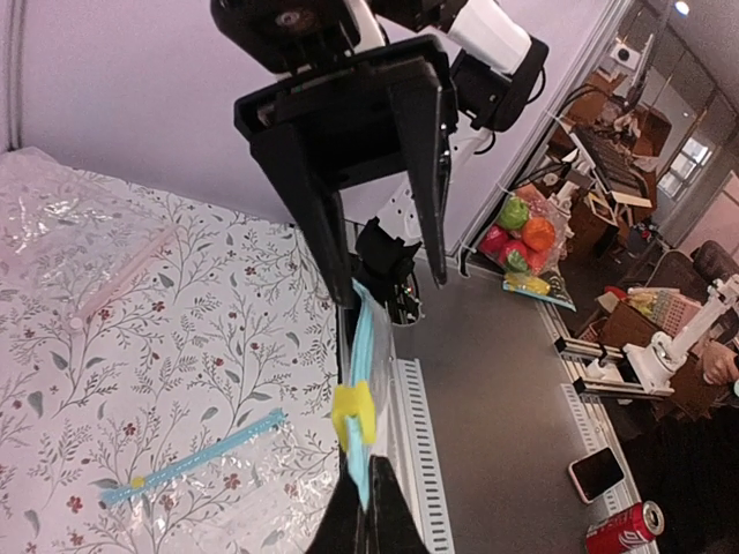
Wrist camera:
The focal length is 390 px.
- Which has the larger distance to the camera, point (579,208) or point (635,404)? Return JSON.
- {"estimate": "point (579,208)"}
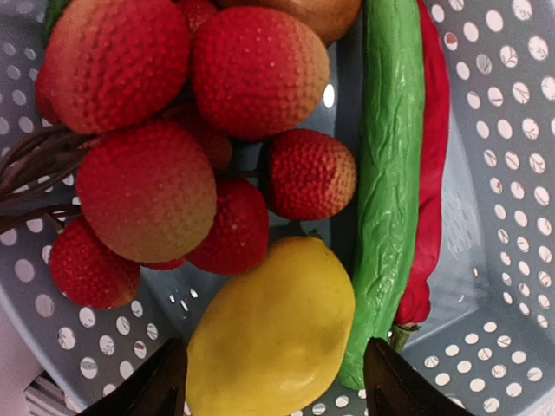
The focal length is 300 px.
- Which has the larger distance to the camera, point (502,61) or point (121,136)? Return JSON.
- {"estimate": "point (502,61)"}
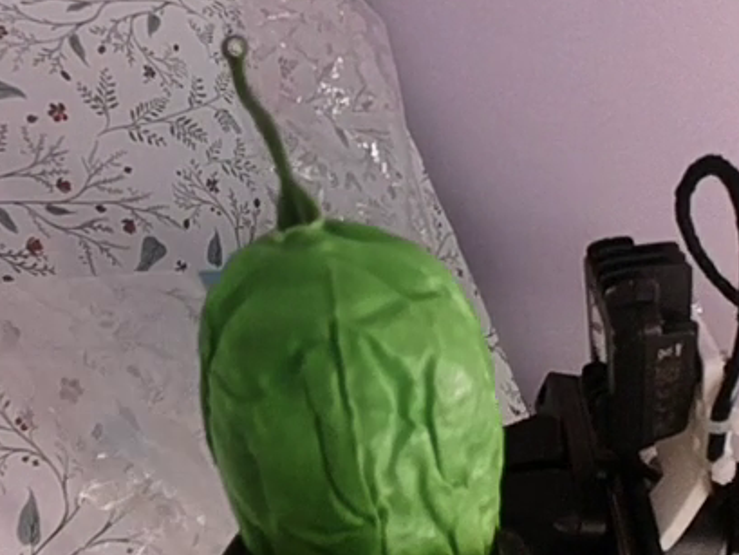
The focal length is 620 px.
- Which has the larger distance to the camera, point (449,516) or point (570,234)? Return JSON.
- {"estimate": "point (570,234)"}
